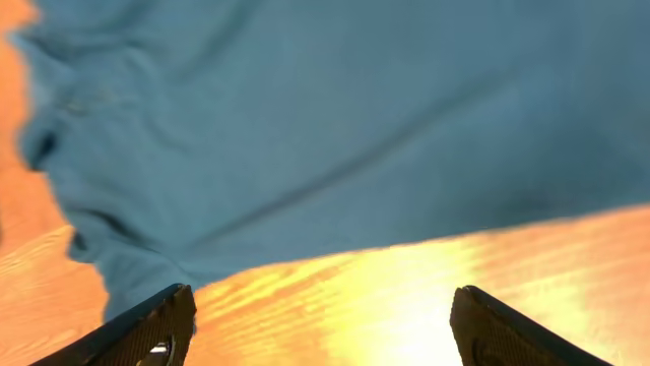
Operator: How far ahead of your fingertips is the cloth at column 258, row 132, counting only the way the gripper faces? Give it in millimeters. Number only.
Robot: 250
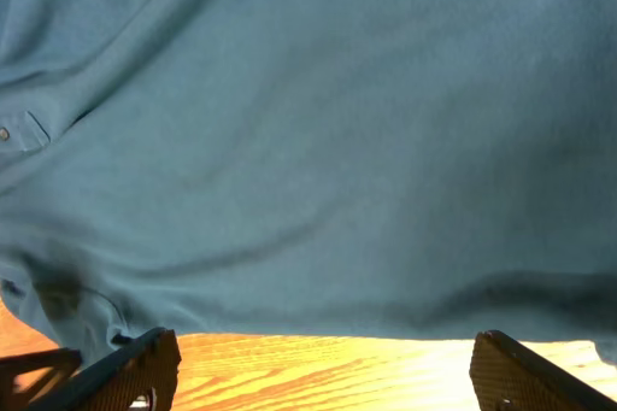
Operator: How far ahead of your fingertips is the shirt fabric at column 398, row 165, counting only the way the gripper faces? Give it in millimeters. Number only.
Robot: 152
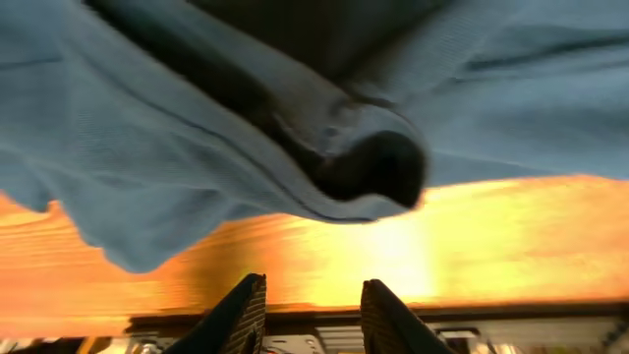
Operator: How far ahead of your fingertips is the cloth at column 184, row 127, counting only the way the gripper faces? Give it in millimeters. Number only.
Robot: 54
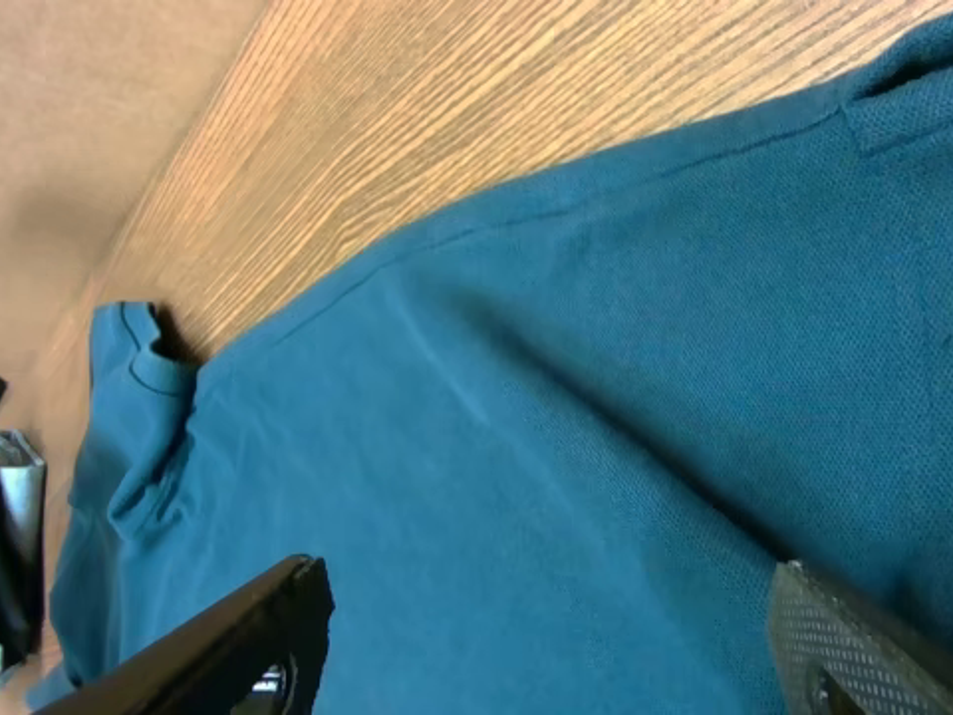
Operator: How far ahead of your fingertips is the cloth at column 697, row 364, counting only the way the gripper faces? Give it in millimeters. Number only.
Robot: 83
